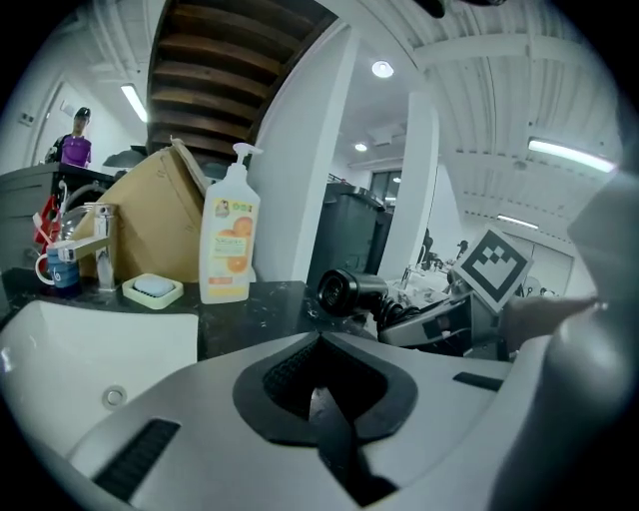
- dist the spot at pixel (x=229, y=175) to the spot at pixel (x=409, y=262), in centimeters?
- approx. 122.0 centimeters
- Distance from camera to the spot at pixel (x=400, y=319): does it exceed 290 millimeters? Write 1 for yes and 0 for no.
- 0
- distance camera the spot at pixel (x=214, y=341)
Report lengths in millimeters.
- approx. 173 millimeters
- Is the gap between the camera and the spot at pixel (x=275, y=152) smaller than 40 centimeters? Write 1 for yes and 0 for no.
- 0
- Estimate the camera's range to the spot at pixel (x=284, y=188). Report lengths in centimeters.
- approx. 86.0 centimeters
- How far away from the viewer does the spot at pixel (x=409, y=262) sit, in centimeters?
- approx. 106.2 centimeters
